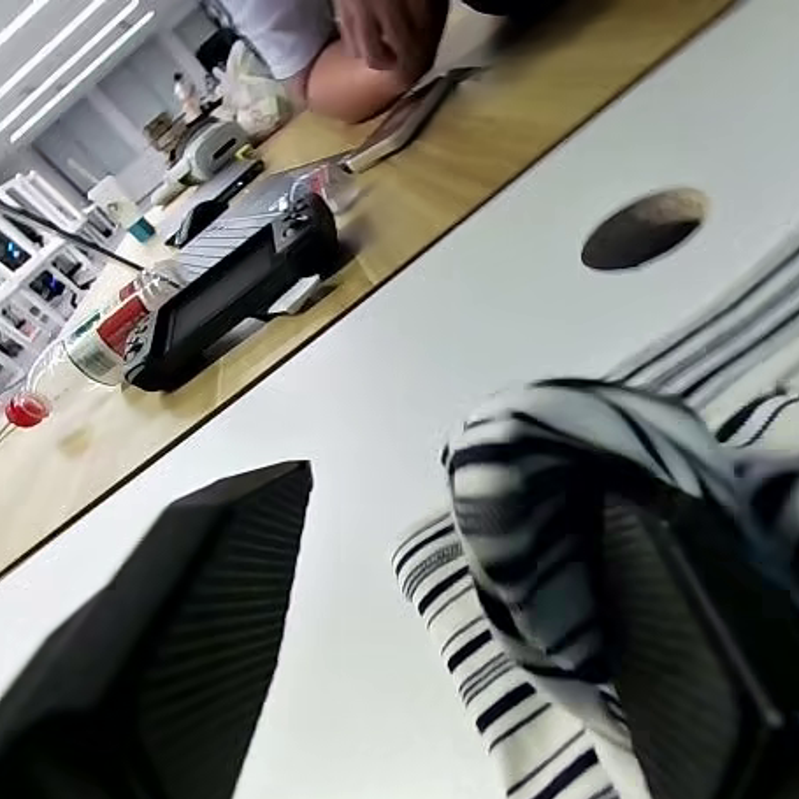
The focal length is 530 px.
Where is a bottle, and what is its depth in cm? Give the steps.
Location: (85, 359)
Opposite edges: (63, 335), (102, 385)
Apparent size = √((102 − 63)² + (385 − 335)²) = 63 px
True size ≈ 5.9 cm
Depth = focal length × true size / apparent size = 530 × 5.9 / 63 = 49.6 cm
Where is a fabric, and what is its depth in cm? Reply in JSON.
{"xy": [287, 30], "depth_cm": 68.1}
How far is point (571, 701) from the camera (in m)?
0.092
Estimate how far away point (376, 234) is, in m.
0.416
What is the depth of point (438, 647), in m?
0.151
